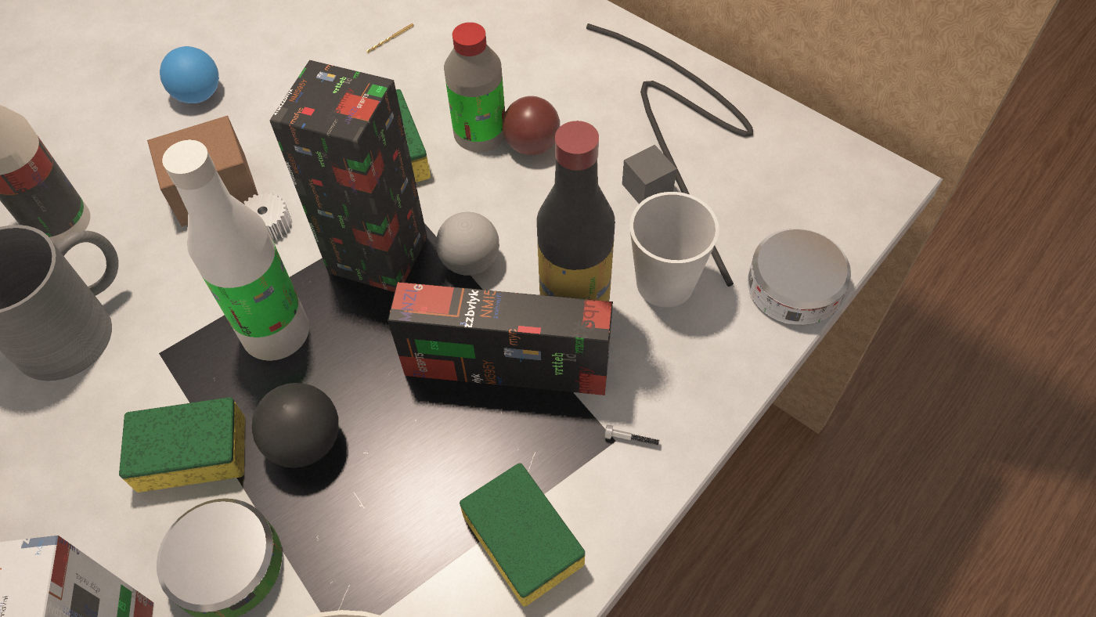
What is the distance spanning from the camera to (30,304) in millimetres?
726

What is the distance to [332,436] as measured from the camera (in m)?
0.734

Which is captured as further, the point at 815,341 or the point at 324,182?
the point at 815,341

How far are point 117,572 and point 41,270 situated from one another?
0.274 meters

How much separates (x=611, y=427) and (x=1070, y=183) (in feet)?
4.361

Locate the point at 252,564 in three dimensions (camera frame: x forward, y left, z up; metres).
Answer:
(0.683, 0.215, -0.187)

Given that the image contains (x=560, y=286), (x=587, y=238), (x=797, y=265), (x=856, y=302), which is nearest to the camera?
(x=587, y=238)

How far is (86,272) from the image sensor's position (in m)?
0.866

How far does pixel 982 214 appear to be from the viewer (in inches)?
65.33

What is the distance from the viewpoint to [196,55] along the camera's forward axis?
0.940 metres

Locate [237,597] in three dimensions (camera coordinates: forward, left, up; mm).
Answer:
(672, 223, -207)

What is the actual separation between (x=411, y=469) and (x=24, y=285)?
0.380 m

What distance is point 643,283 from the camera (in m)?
0.814

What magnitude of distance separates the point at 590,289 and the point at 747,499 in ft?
2.476

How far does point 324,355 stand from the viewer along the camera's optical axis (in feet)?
2.672

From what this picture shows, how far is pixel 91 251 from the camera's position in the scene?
878mm

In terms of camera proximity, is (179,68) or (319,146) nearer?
(319,146)
